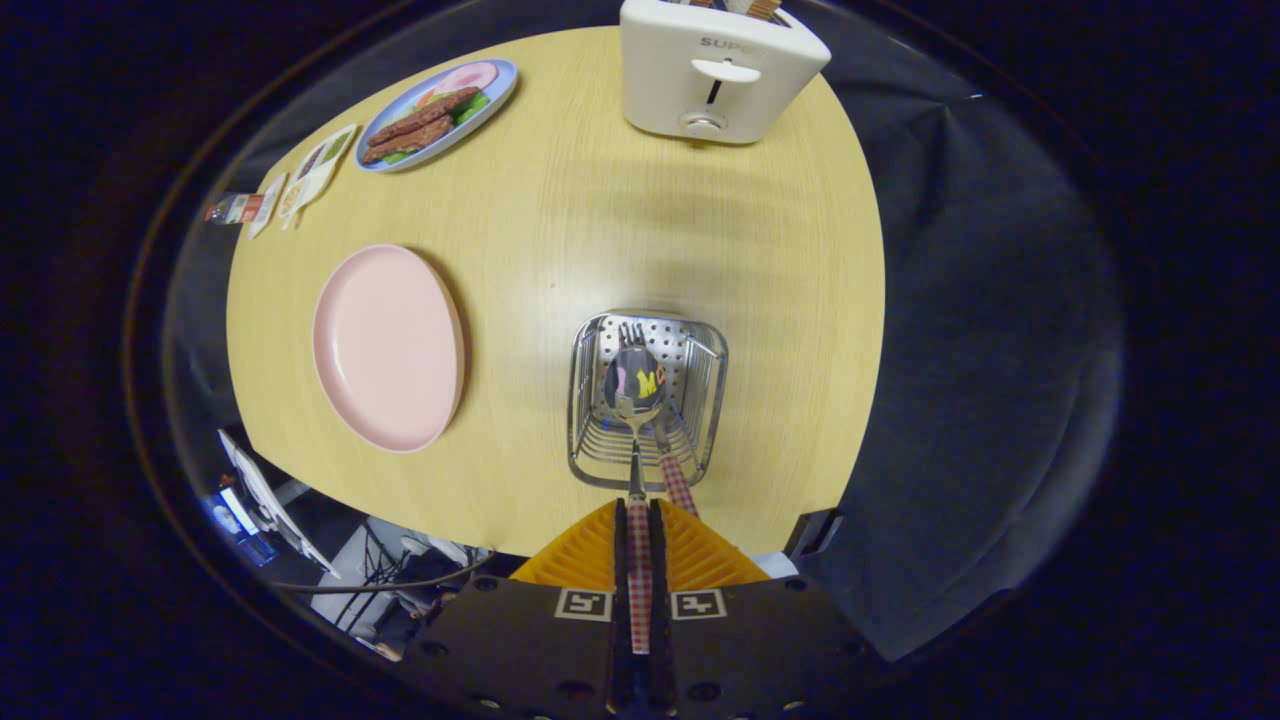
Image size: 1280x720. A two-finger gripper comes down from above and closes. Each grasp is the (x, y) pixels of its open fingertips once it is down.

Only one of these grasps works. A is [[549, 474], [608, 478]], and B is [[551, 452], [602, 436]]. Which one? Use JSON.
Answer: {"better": "B", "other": "finger_hits_object"}

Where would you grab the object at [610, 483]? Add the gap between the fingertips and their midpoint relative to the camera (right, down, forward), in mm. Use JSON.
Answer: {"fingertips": [[551, 454], [603, 439]], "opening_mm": 49, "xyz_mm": [-60, 77, 259]}

